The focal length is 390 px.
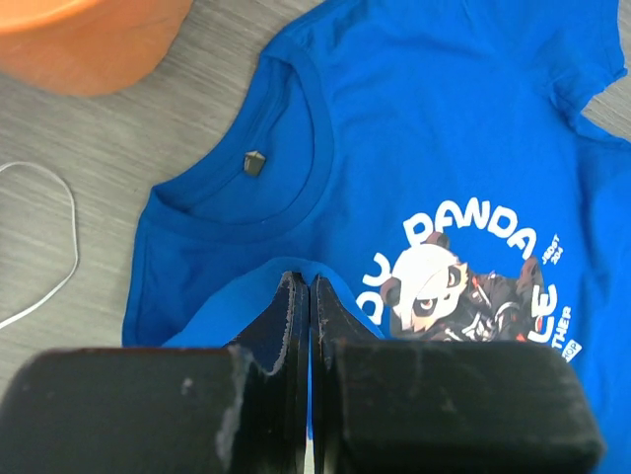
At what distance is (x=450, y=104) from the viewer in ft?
1.11

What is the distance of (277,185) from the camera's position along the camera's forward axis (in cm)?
30.0

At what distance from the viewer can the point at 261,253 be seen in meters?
0.30

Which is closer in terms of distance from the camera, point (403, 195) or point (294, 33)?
point (294, 33)

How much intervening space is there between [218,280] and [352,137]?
15.6 centimetres

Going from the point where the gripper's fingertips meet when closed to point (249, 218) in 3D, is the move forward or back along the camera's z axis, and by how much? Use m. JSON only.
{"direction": "forward", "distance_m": 0.147}

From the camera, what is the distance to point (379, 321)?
0.34 metres

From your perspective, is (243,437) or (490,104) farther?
(490,104)

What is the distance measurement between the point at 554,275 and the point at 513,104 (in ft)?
0.57

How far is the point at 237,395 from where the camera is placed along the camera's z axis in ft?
0.11

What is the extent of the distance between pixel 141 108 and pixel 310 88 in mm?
125

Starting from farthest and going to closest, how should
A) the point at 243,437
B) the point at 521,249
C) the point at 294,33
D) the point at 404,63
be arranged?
the point at 521,249
the point at 404,63
the point at 294,33
the point at 243,437

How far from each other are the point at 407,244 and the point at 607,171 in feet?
0.72

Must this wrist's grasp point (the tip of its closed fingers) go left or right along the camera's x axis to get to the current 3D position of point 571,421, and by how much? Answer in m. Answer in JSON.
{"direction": "right", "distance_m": 0.024}

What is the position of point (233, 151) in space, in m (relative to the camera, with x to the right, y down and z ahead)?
(-0.063, -0.067, 0.295)

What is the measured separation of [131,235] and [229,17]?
7.02 inches

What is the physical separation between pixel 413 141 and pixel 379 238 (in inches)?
3.49

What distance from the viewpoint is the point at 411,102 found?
32.9 cm

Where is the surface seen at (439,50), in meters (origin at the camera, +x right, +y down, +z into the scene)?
(0.106, -0.162, 0.332)

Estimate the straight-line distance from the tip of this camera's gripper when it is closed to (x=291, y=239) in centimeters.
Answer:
16.0

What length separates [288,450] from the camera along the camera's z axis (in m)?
0.07

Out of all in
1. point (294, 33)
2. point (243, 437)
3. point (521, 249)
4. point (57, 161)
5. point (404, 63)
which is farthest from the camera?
point (521, 249)

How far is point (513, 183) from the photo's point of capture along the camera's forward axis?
0.36 m

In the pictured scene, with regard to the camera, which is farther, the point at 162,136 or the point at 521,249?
the point at 521,249

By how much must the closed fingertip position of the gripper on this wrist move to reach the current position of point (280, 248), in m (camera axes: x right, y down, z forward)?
(-0.025, -0.011, 0.156)

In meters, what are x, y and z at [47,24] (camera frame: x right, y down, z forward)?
(-0.084, -0.067, 0.120)

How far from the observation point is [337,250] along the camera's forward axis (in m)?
0.32
